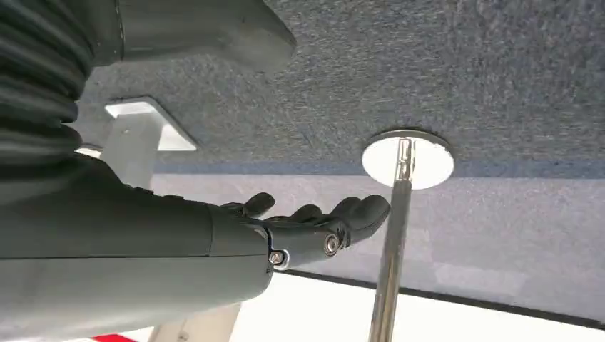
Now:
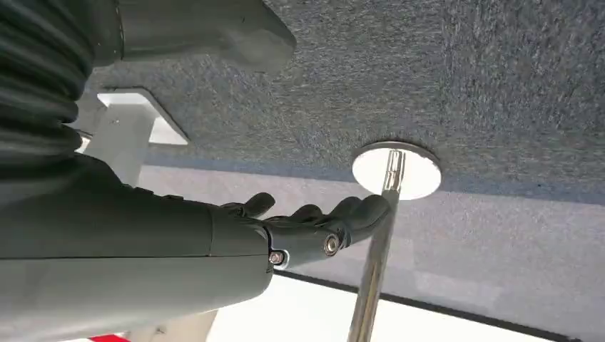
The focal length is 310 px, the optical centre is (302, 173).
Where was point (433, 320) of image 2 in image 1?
[456, 311]
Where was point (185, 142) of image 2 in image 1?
[194, 148]
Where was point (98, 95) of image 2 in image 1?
[106, 107]
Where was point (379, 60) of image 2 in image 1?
[382, 47]
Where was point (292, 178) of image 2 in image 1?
[302, 176]
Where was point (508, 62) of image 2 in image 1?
[515, 37]
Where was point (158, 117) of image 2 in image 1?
[165, 124]
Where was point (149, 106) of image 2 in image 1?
[156, 114]
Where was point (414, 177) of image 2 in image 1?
[425, 165]
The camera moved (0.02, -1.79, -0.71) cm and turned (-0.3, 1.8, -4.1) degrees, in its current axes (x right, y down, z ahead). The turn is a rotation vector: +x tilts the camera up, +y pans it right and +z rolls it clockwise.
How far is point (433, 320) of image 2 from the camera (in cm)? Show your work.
Match in image 1: (456, 311)
Lens distortion: small
Corrected for the turn = (456, 311) rotated by (0.3, -1.8, 4.1) degrees = (434, 317)
Parallax in y = 317 - 320 = -3 px, too small to triangulate
Depth by eye: about 221.7 cm
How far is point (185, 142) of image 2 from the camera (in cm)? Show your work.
Match in image 1: (194, 148)
Lens distortion: small
Corrected for the turn = (194, 148) rotated by (0.3, -1.8, 4.1) degrees = (185, 138)
Parallax in y = 138 - 142 = -4 px, too small to triangulate
Depth by eye: about 130.4 cm
